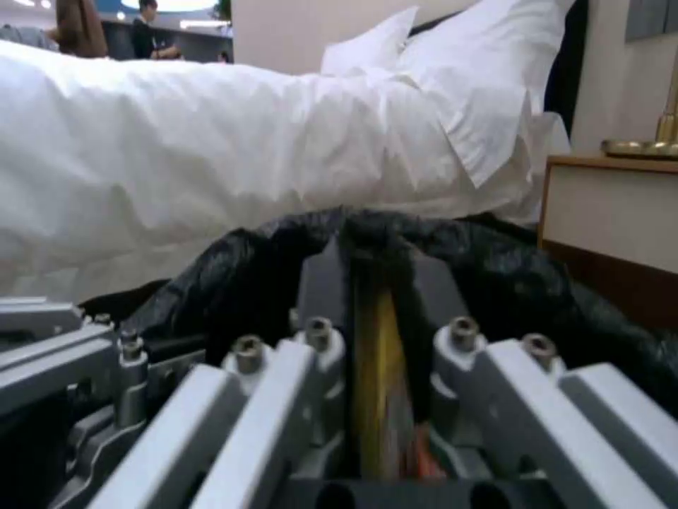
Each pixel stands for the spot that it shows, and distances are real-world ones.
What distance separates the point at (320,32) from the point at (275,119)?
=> about 2048mm
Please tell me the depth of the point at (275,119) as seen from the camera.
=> about 555mm
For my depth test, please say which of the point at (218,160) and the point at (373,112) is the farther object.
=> the point at (373,112)
